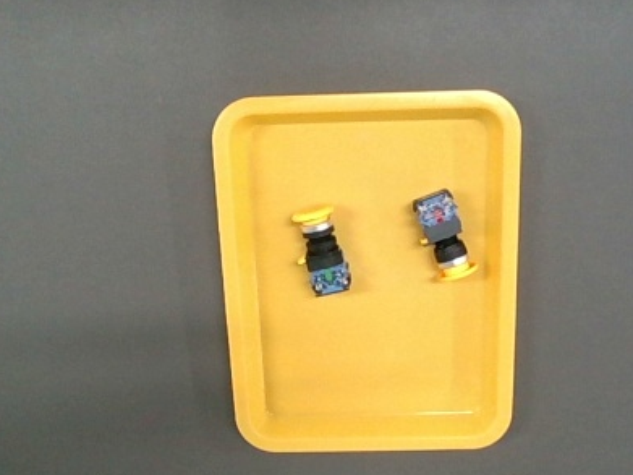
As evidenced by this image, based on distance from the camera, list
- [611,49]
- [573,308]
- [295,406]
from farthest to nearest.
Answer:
1. [295,406]
2. [573,308]
3. [611,49]

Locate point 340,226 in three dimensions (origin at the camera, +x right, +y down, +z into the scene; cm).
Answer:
(2.3, -1.0, 58.8)

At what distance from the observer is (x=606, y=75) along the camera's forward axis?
1.791 feet

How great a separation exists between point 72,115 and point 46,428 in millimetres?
321

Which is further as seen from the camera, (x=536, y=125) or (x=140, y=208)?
(x=140, y=208)

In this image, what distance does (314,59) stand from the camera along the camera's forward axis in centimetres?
56.5

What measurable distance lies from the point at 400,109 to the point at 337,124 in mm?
61

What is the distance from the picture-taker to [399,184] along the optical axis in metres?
0.58

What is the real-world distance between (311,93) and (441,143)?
125mm

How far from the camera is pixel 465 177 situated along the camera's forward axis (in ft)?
1.87

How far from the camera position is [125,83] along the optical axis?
0.58 m

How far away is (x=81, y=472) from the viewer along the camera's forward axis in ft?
2.16

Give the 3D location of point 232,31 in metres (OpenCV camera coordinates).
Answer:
(-0.073, -0.180, 0.567)

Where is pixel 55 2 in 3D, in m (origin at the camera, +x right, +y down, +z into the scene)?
(-0.229, -0.206, 0.575)

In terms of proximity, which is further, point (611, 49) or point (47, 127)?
point (47, 127)

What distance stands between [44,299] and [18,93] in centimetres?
19.5

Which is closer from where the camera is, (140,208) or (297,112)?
(297,112)

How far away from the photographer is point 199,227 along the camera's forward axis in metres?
0.60

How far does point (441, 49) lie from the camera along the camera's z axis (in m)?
0.55

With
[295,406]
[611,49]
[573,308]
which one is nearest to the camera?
[611,49]

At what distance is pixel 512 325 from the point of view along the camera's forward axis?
56.9cm

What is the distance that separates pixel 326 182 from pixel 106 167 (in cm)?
20.6

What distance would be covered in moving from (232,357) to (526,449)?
0.31 metres
